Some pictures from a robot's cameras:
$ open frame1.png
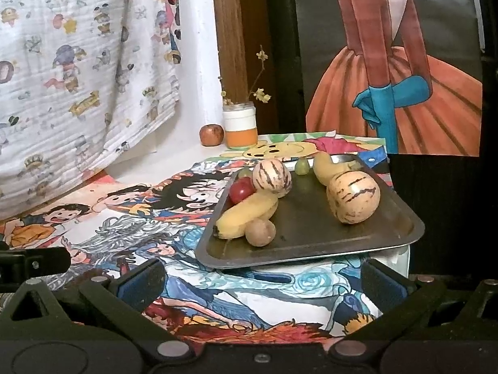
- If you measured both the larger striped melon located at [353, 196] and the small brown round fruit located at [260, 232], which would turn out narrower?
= small brown round fruit
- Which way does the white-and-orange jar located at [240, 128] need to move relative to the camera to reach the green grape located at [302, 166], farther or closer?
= closer
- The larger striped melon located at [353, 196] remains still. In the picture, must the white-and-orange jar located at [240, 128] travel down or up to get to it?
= down
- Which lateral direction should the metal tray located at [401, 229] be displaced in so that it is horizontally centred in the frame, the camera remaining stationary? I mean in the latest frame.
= left
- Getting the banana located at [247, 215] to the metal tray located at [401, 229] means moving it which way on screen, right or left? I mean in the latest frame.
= right
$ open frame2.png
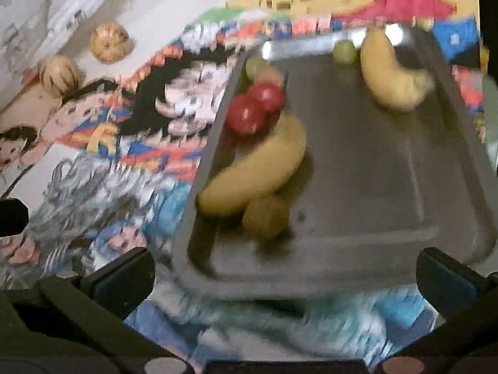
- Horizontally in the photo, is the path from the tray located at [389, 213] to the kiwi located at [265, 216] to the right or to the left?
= left
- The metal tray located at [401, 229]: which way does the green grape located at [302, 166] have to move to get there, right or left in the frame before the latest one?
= right
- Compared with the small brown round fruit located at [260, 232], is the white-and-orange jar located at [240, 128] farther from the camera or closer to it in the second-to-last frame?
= farther
